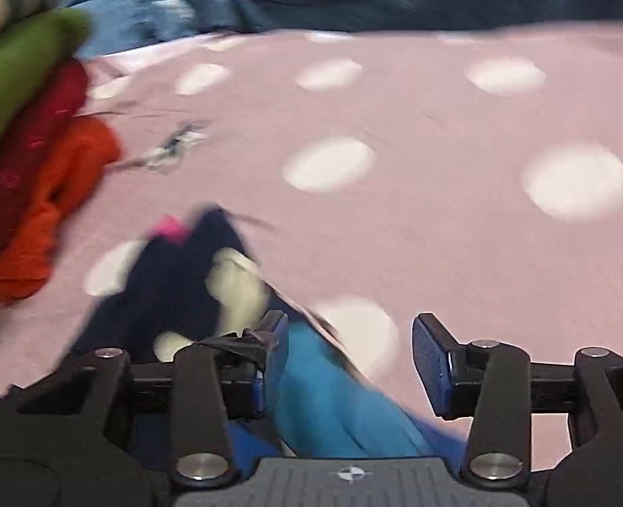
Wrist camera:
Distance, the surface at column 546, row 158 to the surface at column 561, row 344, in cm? The vector from the surface at column 546, row 158 to the surface at column 561, row 344 has a length of 15.1 centimeters.
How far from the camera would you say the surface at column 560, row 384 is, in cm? From the viewpoint of this photo, the surface at column 560, row 384 is 8.6 centimeters away.
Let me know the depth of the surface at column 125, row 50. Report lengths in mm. The camera sees the surface at column 125, row 50 at a depth of 825 millimeters.
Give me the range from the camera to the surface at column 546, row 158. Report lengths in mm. The depth of the surface at column 546, row 158 is 305 millimeters.
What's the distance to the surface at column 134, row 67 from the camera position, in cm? The range from the camera to the surface at column 134, row 67 is 71.6 centimeters.
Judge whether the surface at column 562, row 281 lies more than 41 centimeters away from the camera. No
